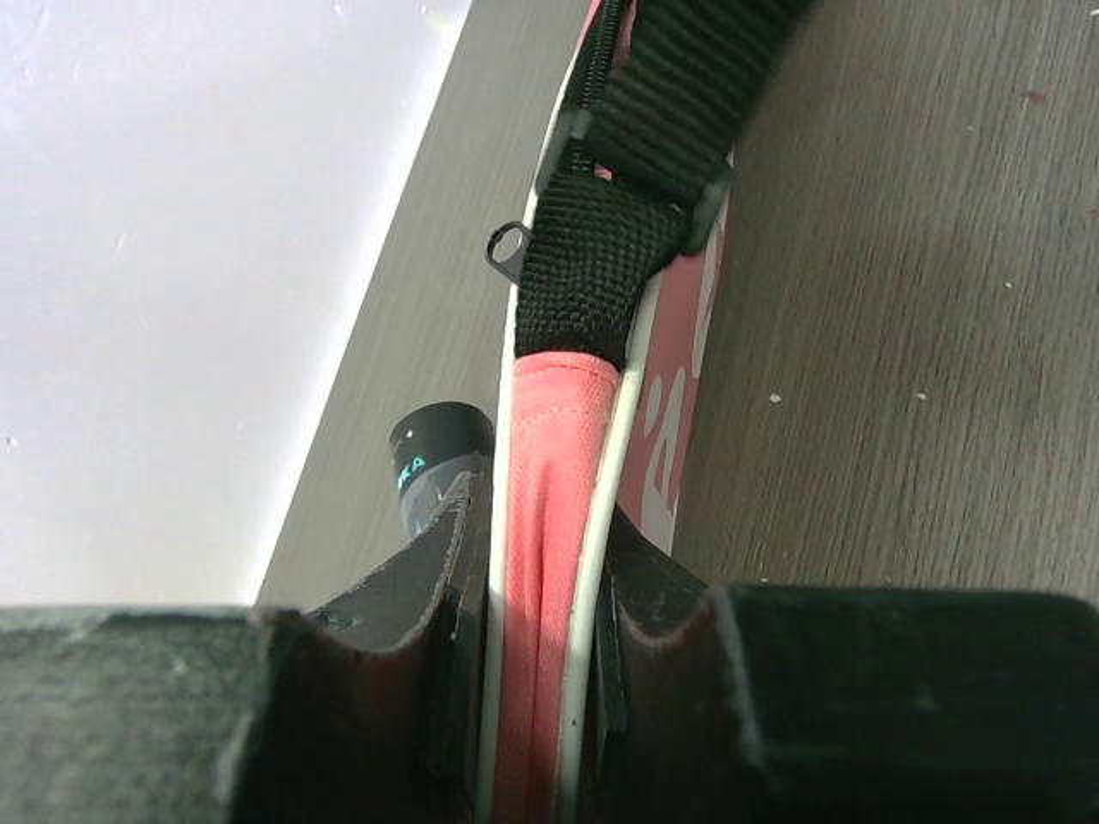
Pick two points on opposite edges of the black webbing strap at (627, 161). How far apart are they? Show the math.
Physical size ~ 2.5 cm
Edge pixels: (559, 131), (720, 203)
Apparent size = sqrt((720 - 559)**2 + (203 - 131)**2) = 176 px
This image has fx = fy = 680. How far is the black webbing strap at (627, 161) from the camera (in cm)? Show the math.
Depth = focal length * physical size / apparent size = 680 * 2.5 / 176 = 9.7 cm
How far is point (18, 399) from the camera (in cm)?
56.0
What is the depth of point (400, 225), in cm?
68.9
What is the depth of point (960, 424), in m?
0.24
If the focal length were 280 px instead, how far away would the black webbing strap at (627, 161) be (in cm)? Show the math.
Depth = focal length * physical size / apparent size = 280 * 2.5 / 176 = 4.0 cm
